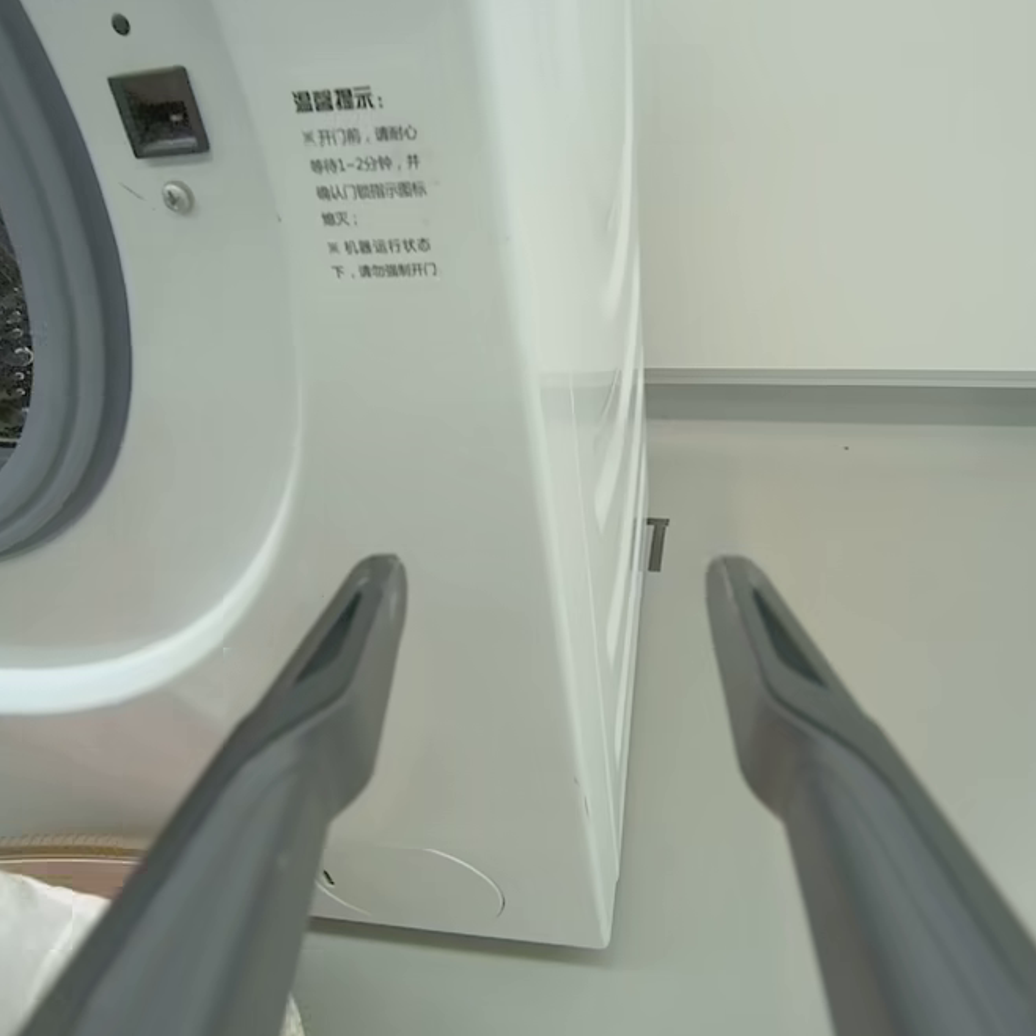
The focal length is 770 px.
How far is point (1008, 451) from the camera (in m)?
0.829
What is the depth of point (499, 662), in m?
0.294
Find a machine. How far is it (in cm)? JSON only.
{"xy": [80, 255], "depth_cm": 23.1}
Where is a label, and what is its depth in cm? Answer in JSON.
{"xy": [368, 157], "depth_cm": 18.6}
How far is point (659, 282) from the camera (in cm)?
80.8
